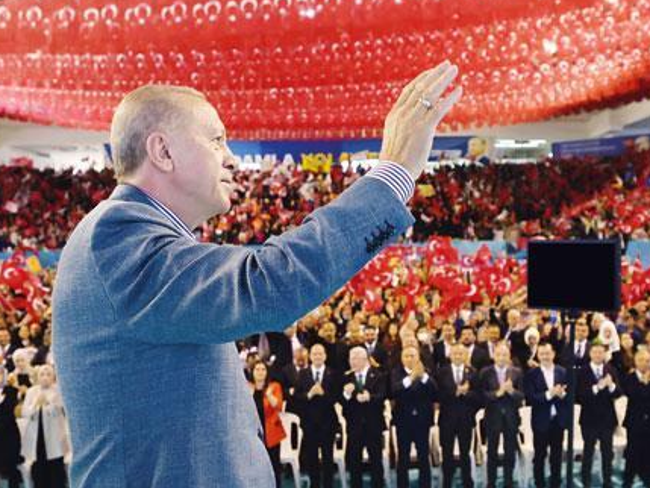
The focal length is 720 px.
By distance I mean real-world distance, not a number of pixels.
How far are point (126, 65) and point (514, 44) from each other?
6.60 metres

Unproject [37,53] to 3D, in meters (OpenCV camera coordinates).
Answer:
(-4.82, -3.19, 11.55)

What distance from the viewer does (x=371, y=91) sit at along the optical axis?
1600 cm

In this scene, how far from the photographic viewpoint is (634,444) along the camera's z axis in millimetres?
7267

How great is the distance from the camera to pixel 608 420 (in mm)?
7081

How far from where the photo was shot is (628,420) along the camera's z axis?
23.8ft

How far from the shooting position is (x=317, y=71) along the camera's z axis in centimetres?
1297

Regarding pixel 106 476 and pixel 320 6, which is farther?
pixel 320 6

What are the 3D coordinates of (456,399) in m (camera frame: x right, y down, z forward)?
(1.19, 1.43, 6.90)

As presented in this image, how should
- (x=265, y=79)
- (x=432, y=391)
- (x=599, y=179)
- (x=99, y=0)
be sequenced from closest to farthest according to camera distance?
(x=432, y=391), (x=99, y=0), (x=265, y=79), (x=599, y=179)

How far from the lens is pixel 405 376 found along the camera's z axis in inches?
272

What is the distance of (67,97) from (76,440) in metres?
16.1

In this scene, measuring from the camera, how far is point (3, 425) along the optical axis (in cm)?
637

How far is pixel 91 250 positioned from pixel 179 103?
30 cm

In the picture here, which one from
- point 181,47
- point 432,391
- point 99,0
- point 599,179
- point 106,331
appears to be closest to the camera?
point 106,331

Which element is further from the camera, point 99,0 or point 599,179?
point 599,179

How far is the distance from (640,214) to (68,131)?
2058cm

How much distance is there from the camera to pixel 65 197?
22.8 meters

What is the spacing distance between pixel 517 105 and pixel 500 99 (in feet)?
4.08

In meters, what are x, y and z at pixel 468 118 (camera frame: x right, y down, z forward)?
(3.87, -3.42, 20.30)

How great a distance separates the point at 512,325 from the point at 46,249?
13.6m

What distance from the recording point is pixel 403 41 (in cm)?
1192

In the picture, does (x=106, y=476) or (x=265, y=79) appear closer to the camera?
(x=106, y=476)
